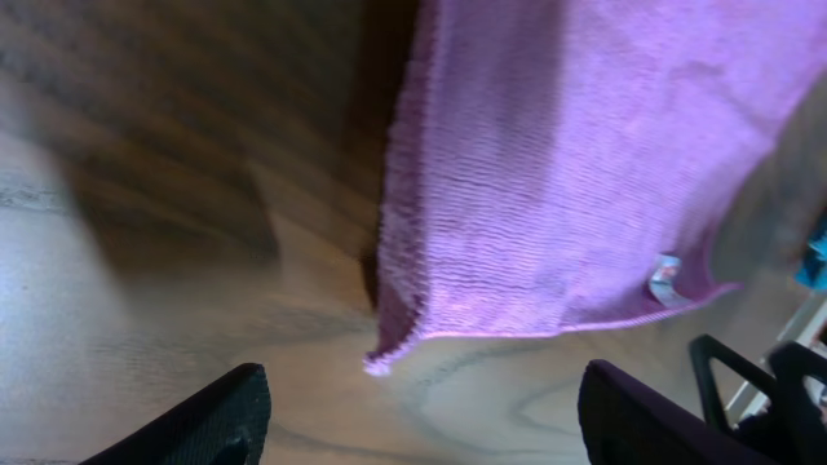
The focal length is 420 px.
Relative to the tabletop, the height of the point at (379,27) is 0.0 cm.
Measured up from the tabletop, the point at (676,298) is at 2.2 cm.
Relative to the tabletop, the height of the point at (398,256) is 1.6 cm.
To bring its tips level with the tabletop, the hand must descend 4.9 cm.
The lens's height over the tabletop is 10.4 cm.
